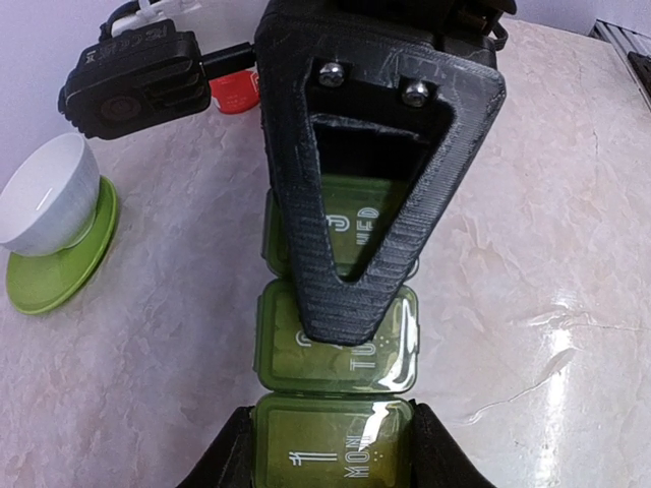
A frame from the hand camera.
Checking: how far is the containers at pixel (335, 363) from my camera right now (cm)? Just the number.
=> 9
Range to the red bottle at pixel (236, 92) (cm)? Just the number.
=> 31
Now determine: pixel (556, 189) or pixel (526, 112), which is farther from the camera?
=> pixel (526, 112)
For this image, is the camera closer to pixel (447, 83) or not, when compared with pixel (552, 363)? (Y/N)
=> Y
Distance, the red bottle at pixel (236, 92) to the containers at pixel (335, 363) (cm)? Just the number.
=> 30
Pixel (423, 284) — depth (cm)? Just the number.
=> 21
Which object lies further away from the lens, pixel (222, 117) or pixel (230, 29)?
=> pixel (222, 117)
